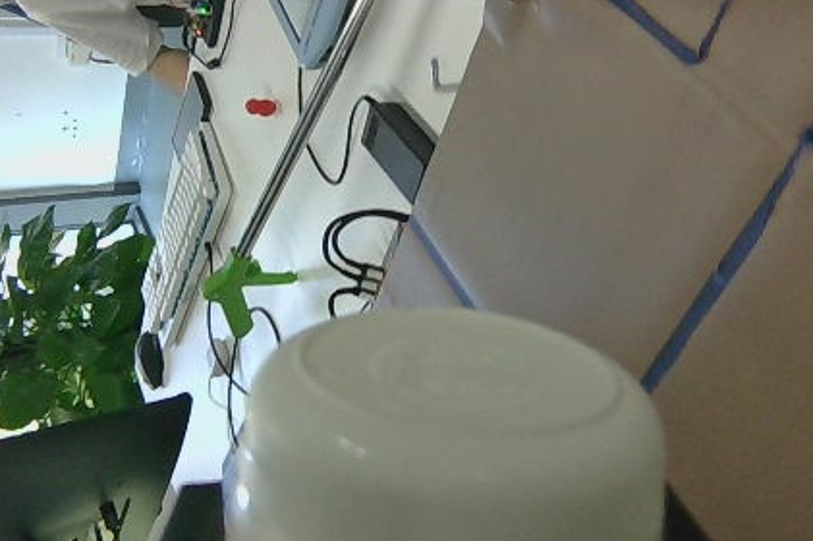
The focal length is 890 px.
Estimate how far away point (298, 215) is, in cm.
104.0
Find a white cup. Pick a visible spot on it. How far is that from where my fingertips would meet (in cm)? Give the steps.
Where the fingertips would meet: pixel (420, 527), depth ≈ 16.0 cm
White cup: pixel (447, 476), depth ≈ 11.0 cm
Ahead = object depth - fingertip depth = 11.0 - 16.0 = -5.0 cm
Right of the fingertips ≈ 0.0 cm
Down from the fingertips ≈ -2.5 cm
Straight-line distance = sqrt(ahead^2 + right^2 + down^2) = sqrt((-5.0)^2 + 0.0^2 + (-2.5)^2) = 5.6 cm
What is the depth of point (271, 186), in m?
0.921
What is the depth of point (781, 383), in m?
0.431
